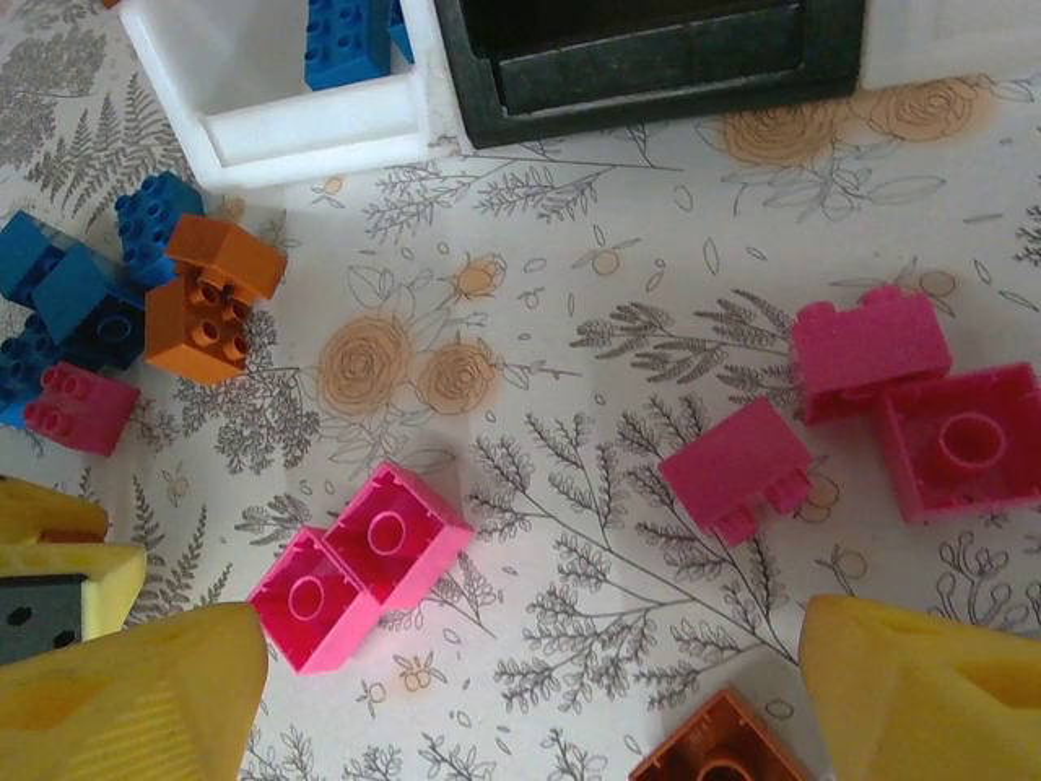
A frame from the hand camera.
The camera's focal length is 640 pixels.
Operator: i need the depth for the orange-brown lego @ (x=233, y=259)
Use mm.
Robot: About 246 mm.
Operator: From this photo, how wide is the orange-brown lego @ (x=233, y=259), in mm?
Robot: About 25 mm.
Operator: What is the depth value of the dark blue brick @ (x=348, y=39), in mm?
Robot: About 264 mm.
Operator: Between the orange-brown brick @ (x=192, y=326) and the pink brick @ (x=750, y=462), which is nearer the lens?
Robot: The pink brick.
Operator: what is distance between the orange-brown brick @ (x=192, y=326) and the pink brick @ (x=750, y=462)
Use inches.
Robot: About 8.0 in.
